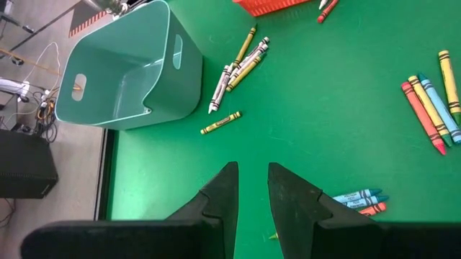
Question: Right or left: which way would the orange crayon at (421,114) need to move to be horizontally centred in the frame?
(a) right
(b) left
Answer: b

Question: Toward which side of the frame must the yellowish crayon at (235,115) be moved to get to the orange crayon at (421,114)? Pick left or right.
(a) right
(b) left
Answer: a

